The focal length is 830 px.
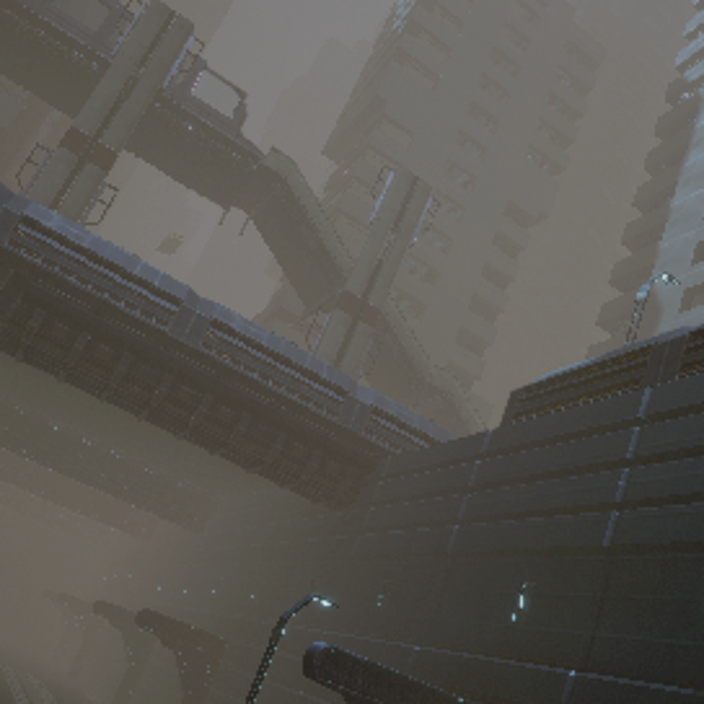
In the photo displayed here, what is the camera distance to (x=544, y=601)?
16473 mm

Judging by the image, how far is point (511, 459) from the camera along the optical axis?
2018 cm

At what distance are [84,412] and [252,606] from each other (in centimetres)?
1253

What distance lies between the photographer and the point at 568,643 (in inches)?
598

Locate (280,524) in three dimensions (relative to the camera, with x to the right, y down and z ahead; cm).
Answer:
(-285, 719, 3414)

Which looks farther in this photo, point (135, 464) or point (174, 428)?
point (135, 464)

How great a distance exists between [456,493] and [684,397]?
8109 millimetres

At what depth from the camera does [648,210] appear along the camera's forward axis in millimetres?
50555

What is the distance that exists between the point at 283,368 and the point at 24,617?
60333mm

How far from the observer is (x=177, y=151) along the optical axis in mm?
43888

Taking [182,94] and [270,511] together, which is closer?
[270,511]

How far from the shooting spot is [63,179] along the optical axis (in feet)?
121

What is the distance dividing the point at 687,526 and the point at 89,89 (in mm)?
37155

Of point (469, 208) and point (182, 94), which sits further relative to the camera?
point (469, 208)

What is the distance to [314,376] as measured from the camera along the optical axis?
90.0 feet

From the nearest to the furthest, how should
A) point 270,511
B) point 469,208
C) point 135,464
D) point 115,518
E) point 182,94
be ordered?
1. point 270,511
2. point 182,94
3. point 135,464
4. point 115,518
5. point 469,208

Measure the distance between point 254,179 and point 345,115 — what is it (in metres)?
31.4

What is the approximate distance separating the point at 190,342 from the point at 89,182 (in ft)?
49.9

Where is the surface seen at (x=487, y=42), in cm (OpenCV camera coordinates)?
(1137, -2514, 6903)

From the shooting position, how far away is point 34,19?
132 ft

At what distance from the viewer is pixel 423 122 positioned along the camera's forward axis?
6442 centimetres

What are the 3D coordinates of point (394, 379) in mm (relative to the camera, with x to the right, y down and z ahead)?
(2480, 1613, 45699)

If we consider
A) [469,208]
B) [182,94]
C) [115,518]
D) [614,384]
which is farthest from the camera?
[469,208]
